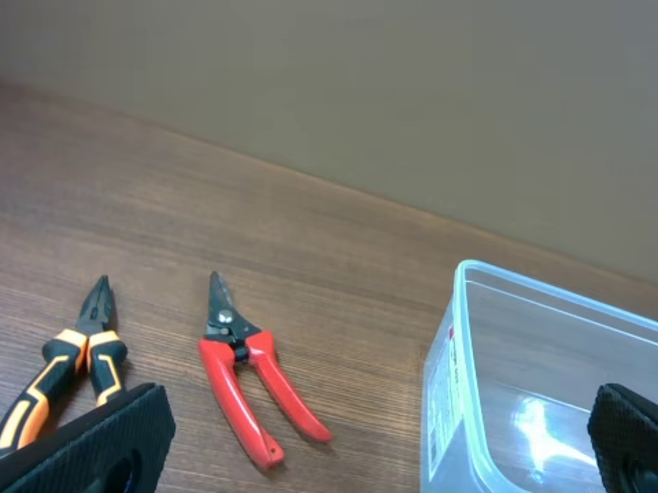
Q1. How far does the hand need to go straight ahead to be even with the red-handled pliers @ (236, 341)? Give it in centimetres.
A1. Around 17.7 centimetres.

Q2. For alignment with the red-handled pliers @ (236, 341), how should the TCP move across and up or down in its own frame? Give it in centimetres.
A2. Left 10.3 centimetres, then down 12.2 centimetres.

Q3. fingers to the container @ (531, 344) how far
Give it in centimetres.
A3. Around 28.3 centimetres.

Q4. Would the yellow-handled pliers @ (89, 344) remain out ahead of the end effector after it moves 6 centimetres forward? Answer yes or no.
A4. Yes.

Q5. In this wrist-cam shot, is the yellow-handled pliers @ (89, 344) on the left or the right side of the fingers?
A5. Left.

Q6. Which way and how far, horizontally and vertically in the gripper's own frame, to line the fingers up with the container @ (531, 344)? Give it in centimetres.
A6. Right 11.5 centimetres, then down 15.0 centimetres.

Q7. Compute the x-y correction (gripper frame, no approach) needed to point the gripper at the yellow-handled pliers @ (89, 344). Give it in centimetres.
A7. Left 17.4 centimetres, then down 9.4 centimetres.

